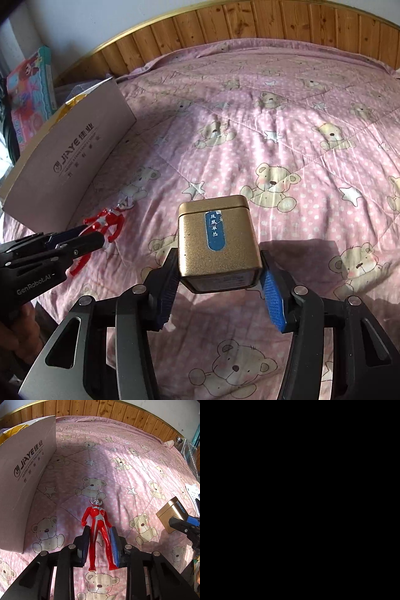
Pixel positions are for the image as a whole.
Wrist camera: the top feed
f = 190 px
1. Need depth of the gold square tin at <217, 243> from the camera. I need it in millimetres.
102 millimetres.
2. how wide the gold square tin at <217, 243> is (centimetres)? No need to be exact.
4 centimetres wide.
